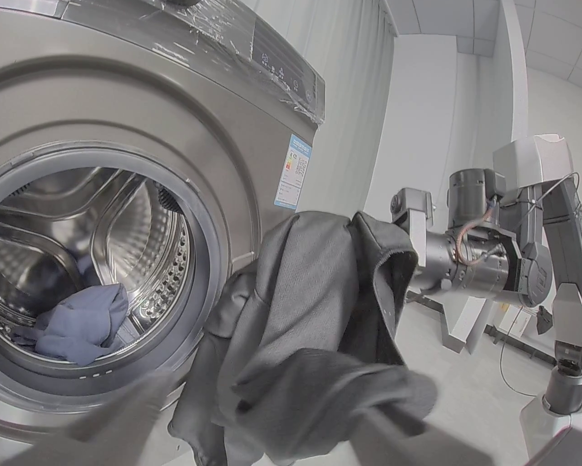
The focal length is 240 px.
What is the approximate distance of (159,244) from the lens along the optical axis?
55.2 centimetres

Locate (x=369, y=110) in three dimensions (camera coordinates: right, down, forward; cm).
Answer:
(74.6, -110.7, 202.7)

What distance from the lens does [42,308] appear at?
1.049 ft

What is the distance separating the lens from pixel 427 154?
2268 mm

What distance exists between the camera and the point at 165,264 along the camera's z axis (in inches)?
21.22

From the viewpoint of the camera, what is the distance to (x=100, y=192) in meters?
0.365

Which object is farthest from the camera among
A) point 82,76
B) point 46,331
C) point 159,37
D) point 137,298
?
point 137,298

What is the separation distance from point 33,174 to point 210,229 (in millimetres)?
194

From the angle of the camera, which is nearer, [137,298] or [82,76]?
[82,76]

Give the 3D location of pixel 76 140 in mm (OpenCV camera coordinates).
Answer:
(-168, -80, 135)

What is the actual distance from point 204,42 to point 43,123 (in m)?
0.166

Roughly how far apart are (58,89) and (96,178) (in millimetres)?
312

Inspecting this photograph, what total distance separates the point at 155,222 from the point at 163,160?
0.382 meters

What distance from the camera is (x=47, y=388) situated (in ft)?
0.480

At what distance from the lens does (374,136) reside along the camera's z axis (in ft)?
7.469

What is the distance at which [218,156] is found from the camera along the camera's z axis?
260 mm

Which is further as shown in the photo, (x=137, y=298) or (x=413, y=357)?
(x=413, y=357)

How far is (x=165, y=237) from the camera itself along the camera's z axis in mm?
555

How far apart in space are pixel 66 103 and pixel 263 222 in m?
0.279

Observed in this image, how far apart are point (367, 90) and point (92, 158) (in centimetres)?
226.4

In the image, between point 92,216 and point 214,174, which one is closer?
point 214,174

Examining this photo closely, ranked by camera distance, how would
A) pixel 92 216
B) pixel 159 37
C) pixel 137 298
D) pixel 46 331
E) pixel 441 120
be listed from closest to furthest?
pixel 159 37, pixel 46 331, pixel 92 216, pixel 137 298, pixel 441 120

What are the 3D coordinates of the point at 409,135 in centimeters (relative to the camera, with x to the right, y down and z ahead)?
(126.5, -101.6, 233.0)
